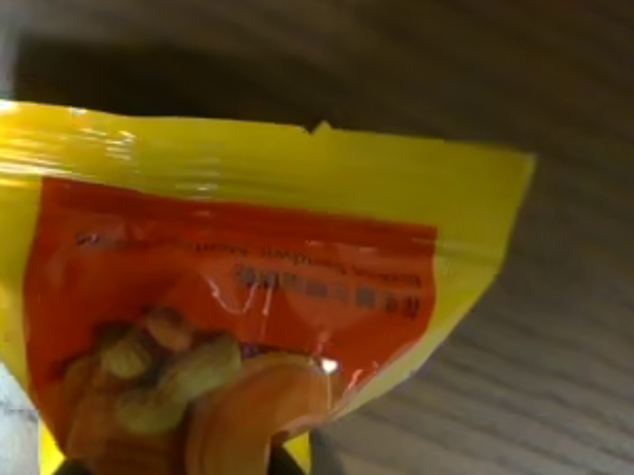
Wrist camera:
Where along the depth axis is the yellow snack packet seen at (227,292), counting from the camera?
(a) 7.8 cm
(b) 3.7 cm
a
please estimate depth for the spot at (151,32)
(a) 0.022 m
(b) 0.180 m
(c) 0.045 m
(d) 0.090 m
d
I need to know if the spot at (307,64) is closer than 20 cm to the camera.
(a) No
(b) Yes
b
